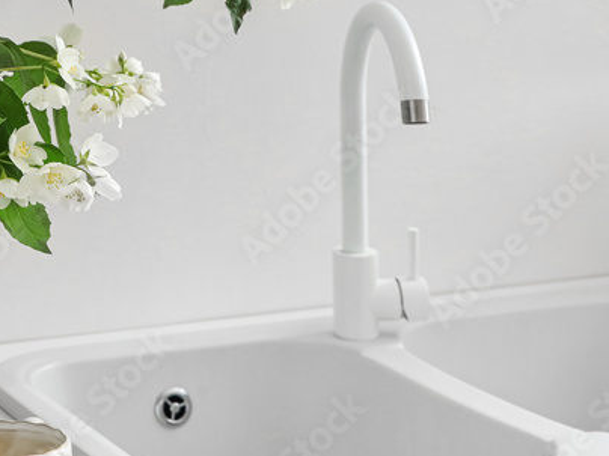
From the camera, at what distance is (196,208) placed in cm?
157

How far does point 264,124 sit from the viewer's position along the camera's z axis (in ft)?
5.20

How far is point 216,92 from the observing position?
1552mm

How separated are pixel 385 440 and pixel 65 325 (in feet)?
1.24

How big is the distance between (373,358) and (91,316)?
0.32 m

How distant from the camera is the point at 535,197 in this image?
176 centimetres

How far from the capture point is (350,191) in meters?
1.44

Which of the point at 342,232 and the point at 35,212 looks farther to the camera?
the point at 342,232

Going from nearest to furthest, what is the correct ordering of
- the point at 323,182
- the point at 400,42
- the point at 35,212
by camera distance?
the point at 35,212, the point at 400,42, the point at 323,182

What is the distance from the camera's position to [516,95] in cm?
171

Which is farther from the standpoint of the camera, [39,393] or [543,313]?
[543,313]

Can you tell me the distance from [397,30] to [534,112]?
43 cm

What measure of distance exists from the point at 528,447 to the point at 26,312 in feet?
1.91

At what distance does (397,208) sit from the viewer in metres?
1.67

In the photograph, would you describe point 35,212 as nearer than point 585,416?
Yes

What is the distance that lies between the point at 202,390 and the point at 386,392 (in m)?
0.20

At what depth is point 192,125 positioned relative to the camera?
60.9 inches

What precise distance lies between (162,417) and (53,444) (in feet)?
1.66

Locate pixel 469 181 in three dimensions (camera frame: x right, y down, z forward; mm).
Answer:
(196, -56, 1709)

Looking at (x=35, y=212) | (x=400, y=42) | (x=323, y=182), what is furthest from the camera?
(x=323, y=182)

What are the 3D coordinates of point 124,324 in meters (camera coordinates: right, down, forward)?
(-0.20, 0.11, 1.56)

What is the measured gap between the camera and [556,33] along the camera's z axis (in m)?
1.73

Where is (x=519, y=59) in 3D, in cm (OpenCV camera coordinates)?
(25, -20, 171)
